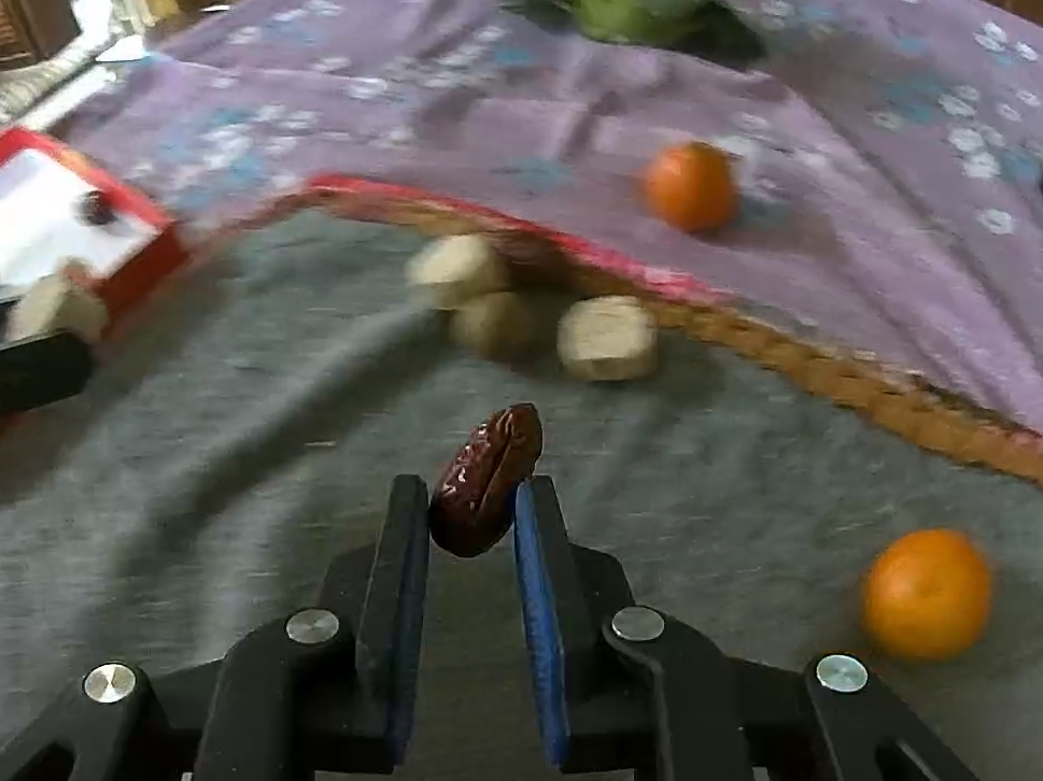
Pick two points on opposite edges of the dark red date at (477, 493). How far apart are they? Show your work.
Actual span ≈ 3.2 cm
Edge pixels: (453, 554), (515, 404)
Span in the image = sqrt((515 - 453)^2 + (554 - 404)^2) = 162 px
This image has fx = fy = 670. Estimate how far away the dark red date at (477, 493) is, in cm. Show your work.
Distance = focal length * actual span / span in the image = 670 * 3.2 / 162 = 13.2 cm
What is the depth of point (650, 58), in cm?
31.7
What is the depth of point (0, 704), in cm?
14.7
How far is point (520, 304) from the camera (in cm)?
20.4
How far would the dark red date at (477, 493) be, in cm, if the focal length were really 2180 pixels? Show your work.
Distance = focal length * actual span / span in the image = 2180 * 3.2 / 162 = 43.1 cm
